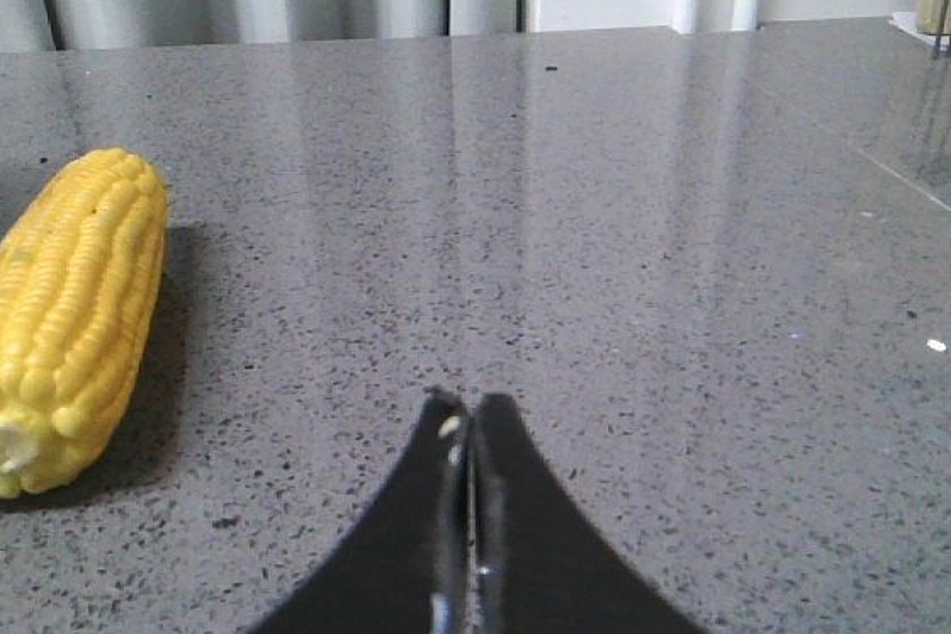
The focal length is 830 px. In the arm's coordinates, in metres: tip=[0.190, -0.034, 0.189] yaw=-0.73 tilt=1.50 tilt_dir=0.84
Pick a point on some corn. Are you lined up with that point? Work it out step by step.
Corn: at (45, 320)
Spot straight below the gripper: below the picture
Error right in the picture ≈ -0.108 m
Error up in the picture ≈ 0.092 m
Picture right, in the arm's axes = (cos(yaw), sin(yaw)) = (cos(-0.73), sin(-0.73)) = (0.745, -0.667)
Picture up, in the arm's axes = (-sin(yaw), cos(yaw)) = (0.667, 0.745)
Move = error right * picture right + error up * picture up = -0.108 * (0.745, -0.667) + 0.092 * (0.667, 0.745) = (-0.019, 0.141) m
New position = tip + move = (0.190, -0.034) + (-0.019, 0.141) = (0.171, 0.107) m
Distance to move = sqrt((-0.019)^2 + 0.141^2) = 0.142 m
Lined up (within 0.02 m)? 0.142 >= 0.02, so no
